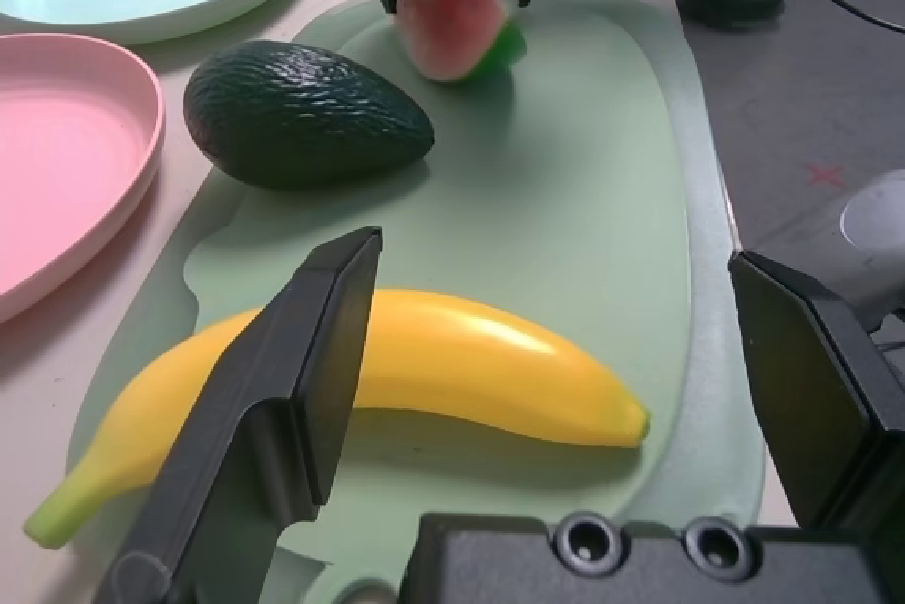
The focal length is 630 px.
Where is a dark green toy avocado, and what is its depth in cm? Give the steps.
Pixel: (286, 115)
Edges: (308, 46), (308, 186)
Span in pixels = 186 - 46 = 140 px
Physical span ≈ 5.2 cm
Distance from the camera = focal length × physical span / span in pixels = 630 × 5.2 / 140 = 23.4 cm
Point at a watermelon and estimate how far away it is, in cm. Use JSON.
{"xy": [453, 24], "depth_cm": 28.2}
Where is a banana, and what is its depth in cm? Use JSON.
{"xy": [443, 355], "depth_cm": 16.1}
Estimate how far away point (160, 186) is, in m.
0.263
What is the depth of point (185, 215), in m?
0.251
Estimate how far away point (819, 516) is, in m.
0.088
